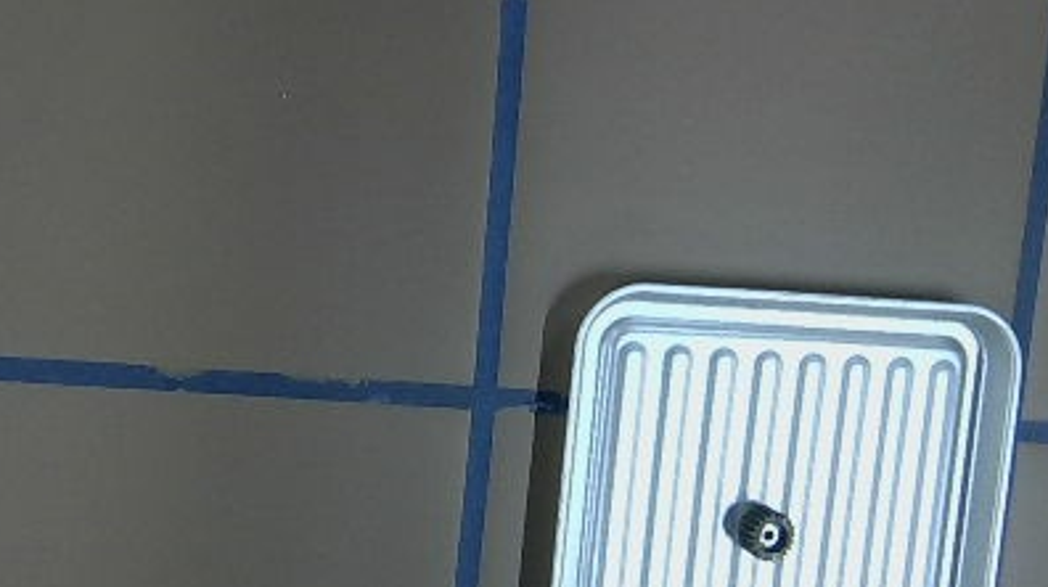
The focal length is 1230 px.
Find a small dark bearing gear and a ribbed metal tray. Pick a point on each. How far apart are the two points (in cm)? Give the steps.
Small dark bearing gear: at (766, 532), depth ≈ 52.1 cm
Ribbed metal tray: at (866, 427), depth ≈ 52.8 cm
Gap across the image ≈ 6.3 cm
Depth gap = 52.8 − 52.1 = 0.7 cm
Straight-line distance = √(gap across the image² + depth gap²) = √(6.3² + 0.7²) = 6.3 cm
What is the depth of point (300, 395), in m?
0.494
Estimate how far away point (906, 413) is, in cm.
53.1
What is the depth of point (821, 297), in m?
0.511
